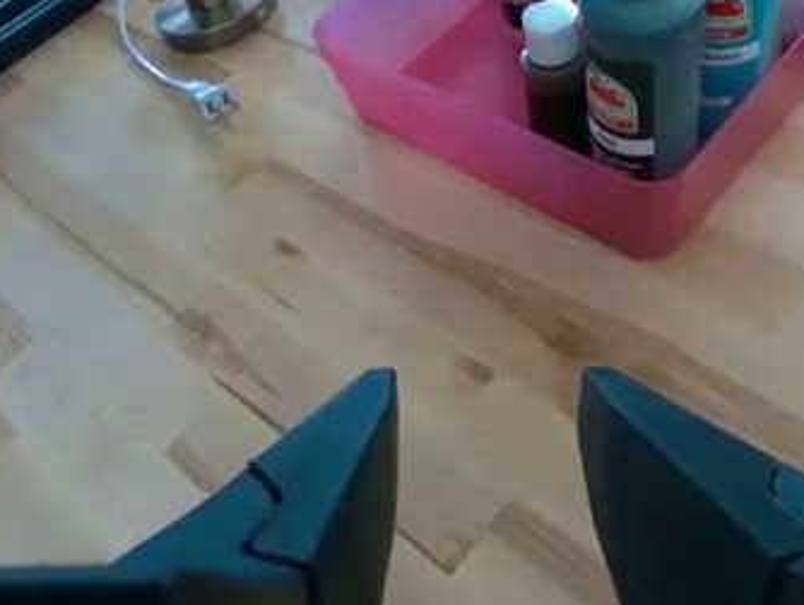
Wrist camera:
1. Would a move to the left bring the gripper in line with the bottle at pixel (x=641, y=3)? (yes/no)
no
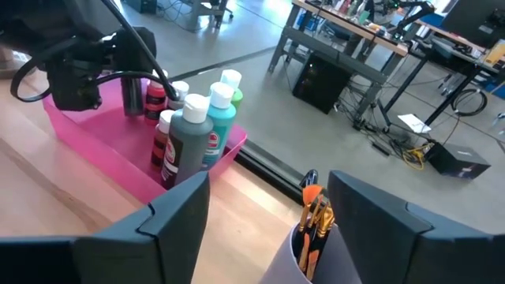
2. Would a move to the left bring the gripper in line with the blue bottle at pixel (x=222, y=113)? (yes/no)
yes
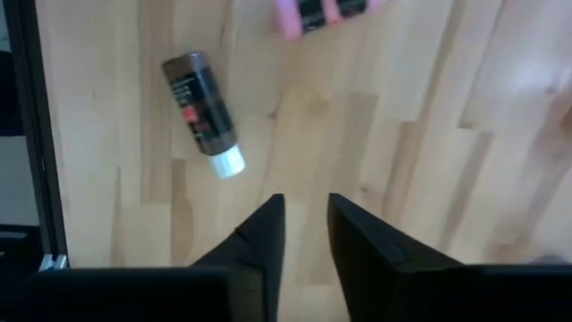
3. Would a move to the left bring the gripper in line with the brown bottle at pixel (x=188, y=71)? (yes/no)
yes
